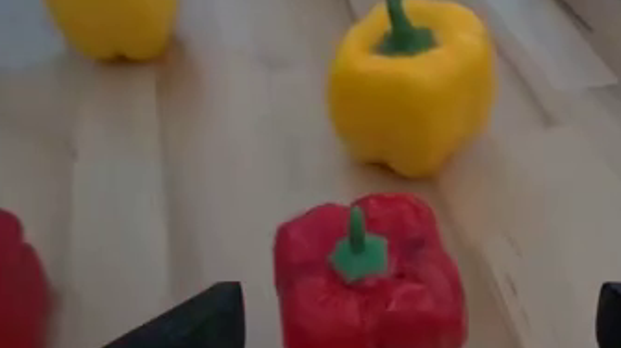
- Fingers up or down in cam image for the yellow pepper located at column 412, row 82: up
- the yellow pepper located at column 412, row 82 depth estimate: 25.7 centimeters
